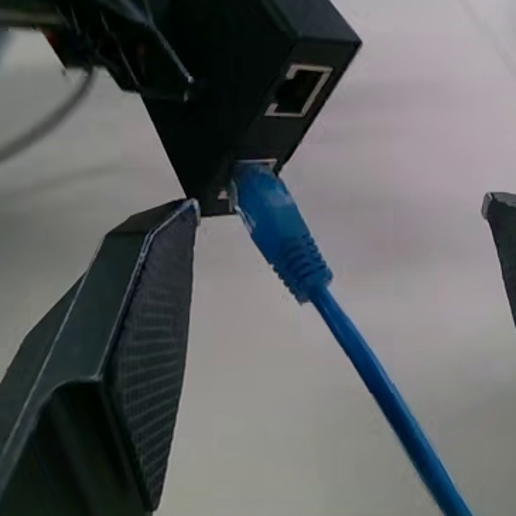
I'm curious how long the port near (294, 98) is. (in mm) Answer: ~14 millimeters
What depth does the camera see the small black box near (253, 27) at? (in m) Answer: ~0.119 meters
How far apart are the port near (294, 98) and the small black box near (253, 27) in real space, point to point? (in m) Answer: ~0.017 meters
